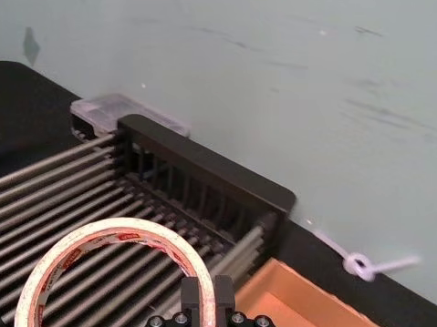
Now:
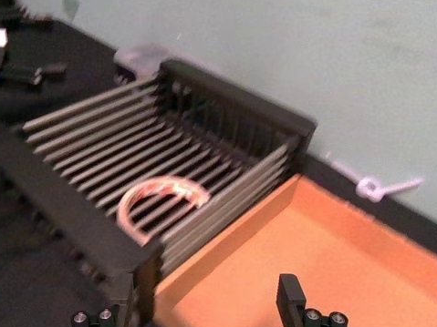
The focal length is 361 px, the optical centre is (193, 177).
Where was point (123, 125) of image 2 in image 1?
[74, 191]
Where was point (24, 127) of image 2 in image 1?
out of view
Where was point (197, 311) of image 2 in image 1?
out of view
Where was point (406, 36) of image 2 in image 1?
[393, 99]
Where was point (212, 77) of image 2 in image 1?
[176, 138]
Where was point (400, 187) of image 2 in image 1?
[395, 265]
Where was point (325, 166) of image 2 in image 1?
[306, 235]
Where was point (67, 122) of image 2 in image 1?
[0, 195]
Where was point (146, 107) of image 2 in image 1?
[102, 170]
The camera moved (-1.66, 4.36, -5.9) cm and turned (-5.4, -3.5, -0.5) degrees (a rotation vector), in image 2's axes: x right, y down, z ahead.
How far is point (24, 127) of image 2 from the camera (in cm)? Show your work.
Same point in image 1: out of view, so can't triangulate
Depth ~ 34.8 cm
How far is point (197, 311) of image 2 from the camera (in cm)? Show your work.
Same point in image 1: out of view, so can't triangulate
Depth ~ 29.2 cm
